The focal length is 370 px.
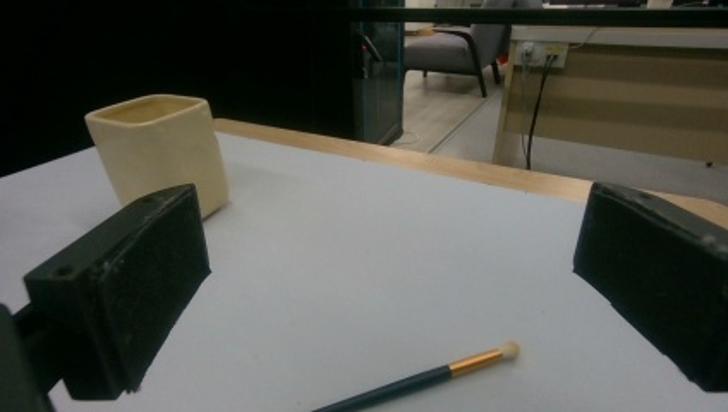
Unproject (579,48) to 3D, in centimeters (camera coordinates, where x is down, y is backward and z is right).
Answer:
(-54.8, -129.3, 75.5)

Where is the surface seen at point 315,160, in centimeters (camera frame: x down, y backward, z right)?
(-6.0, -49.9, -6.4)

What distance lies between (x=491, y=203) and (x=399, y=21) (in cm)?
95.5

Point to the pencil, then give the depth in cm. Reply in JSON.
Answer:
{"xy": [412, 380], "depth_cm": 21.2}

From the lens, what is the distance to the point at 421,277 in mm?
295

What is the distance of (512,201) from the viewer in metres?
0.388

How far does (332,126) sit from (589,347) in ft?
4.908

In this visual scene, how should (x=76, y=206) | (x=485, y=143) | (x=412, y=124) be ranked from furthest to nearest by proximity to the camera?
(x=412, y=124) → (x=485, y=143) → (x=76, y=206)

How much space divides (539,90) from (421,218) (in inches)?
51.03

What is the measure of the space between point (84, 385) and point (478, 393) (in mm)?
199

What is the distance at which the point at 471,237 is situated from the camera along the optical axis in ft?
1.103

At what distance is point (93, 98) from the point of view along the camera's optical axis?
0.876 m

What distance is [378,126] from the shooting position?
198.4cm

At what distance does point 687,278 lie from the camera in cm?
6.5

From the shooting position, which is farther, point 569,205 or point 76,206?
point 76,206

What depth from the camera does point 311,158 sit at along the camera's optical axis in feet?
1.651

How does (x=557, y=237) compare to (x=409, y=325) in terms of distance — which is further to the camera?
(x=557, y=237)

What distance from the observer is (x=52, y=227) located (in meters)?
0.377
